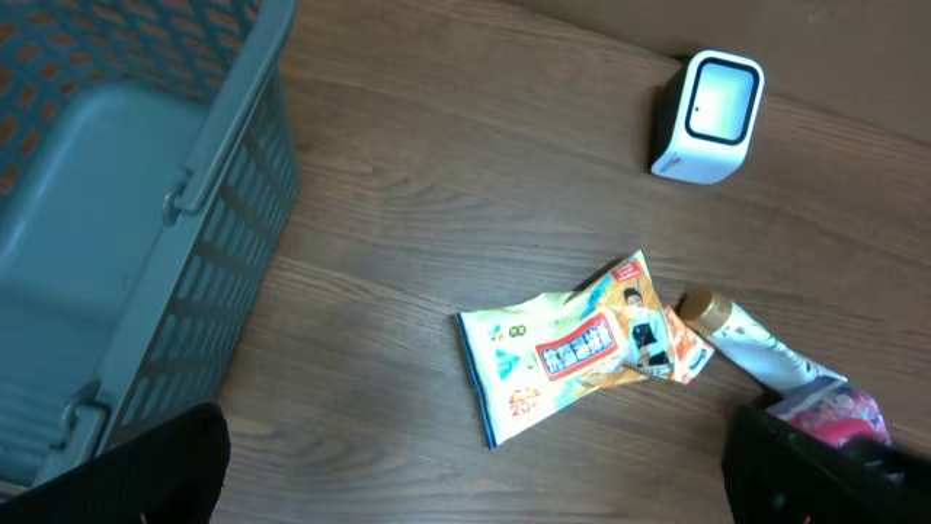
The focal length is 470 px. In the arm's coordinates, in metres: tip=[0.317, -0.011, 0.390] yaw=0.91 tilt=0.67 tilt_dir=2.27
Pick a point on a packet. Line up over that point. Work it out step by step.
Packet: at (557, 347)
Going straight down, the gripper lands at: (399, 371)
Gap right in the image: about 0.155 m
Gap up in the image: about 0.027 m
Image right, in the arm's axes = (cos(yaw), sin(yaw)) = (cos(0.91), sin(0.91)) = (0.614, 0.790)
Image up, in the arm's axes = (-sin(yaw), cos(yaw)) = (-0.790, 0.614)
Move = gap right * image right + gap up * image up = 0.155 * (0.614, 0.790) + 0.027 * (-0.790, 0.614) = (0.074, 0.139) m
Goal = tip + move = (0.317, -0.011) + (0.074, 0.139) = (0.391, 0.128) m
Length of the move = sqrt(0.074^2 + 0.139^2) = 0.157 m
Already lined up (within 0.02 m)? 0.157 >= 0.02, so no
